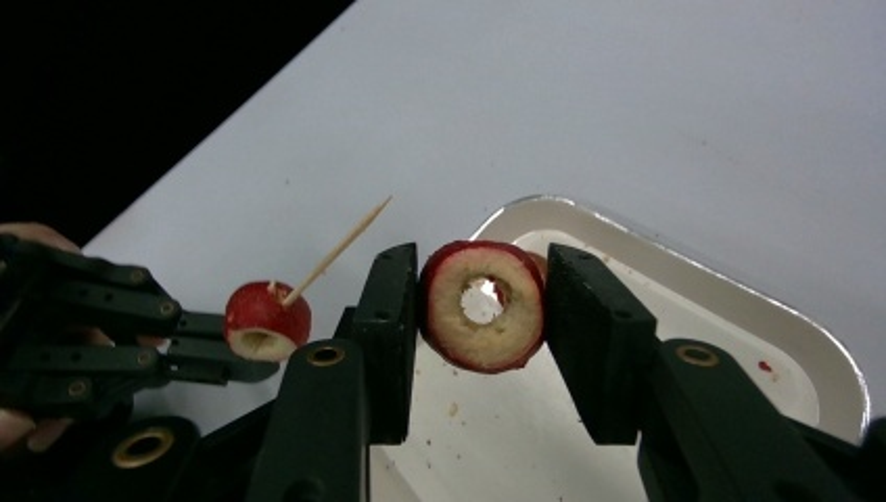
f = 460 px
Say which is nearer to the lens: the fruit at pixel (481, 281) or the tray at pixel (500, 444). the fruit
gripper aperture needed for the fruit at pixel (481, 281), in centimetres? 2.1 cm
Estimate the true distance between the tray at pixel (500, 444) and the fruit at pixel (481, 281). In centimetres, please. 12.1 cm
